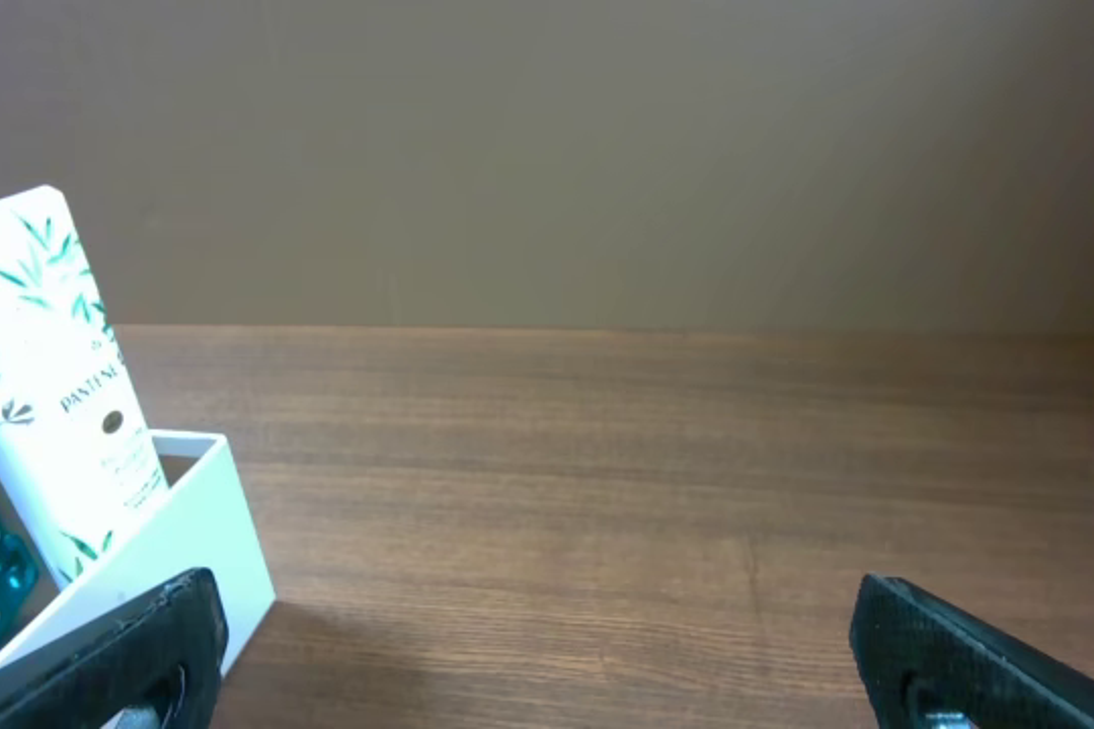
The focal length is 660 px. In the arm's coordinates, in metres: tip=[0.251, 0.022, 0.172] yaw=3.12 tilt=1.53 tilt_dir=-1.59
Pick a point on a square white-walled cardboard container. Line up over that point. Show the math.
Square white-walled cardboard container: pixel (199, 529)
Where the gripper would land: below the picture
Gap right in the picture ~ -0.153 m
Gap up in the picture ~ 0.143 m
Picture right, in the arm's axes = (cos(yaw), sin(yaw)) = (cos(3.12), sin(3.12)) = (-1.000, 0.022)
Picture up, in the arm's axes = (-sin(yaw), cos(yaw)) = (-0.022, -1.000)
Move = gap right * picture right + gap up * picture up = -0.153 * (-1.000, 0.022) + 0.143 * (-0.022, -1.000) = (0.150, -0.146) m
Target = tip + move = (0.251, 0.022) + (0.150, -0.146) = (0.401, -0.124) m
Distance to move = sqrt(0.150**2 + (-0.146)**2) = 0.209 m
Lined up before the move (within 0.02 m)? 0.209 >= 0.02, so no
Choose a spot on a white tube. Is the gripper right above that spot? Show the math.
White tube: pixel (9, 312)
Where the gripper would land: below the picture
Gap right in the picture ~ -0.184 m
Gap up in the picture ~ 0.130 m
Picture right, in the arm's axes = (cos(yaw), sin(yaw)) = (cos(3.12), sin(3.12)) = (-1.000, 0.022)
Picture up, in the arm's axes = (-sin(yaw), cos(yaw)) = (-0.022, -1.000)
Move = gap right * picture right + gap up * picture up = -0.184 * (-1.000, 0.022) + 0.130 * (-0.022, -1.000) = (0.181, -0.134) m
Target = tip + move = (0.251, 0.022) + (0.181, -0.134) = (0.432, -0.112) m
Distance to move = sqrt(0.181**2 + (-0.134)**2) = 0.225 m
Lined up (within 0.02 m)? 0.225 >= 0.02, so no
